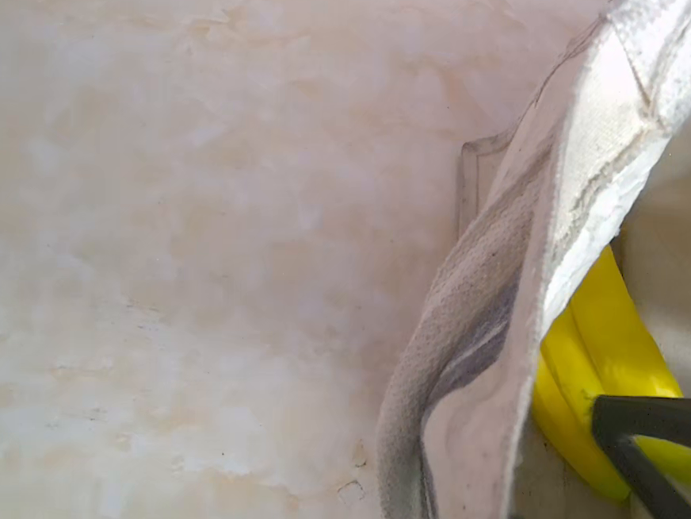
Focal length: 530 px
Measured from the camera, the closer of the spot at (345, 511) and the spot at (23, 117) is the spot at (345, 511).
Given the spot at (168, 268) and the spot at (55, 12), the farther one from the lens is the spot at (55, 12).
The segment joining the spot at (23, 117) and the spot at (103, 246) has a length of 0.091 m.
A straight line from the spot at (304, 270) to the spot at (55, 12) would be 0.227 m long.
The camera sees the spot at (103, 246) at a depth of 0.352 m.
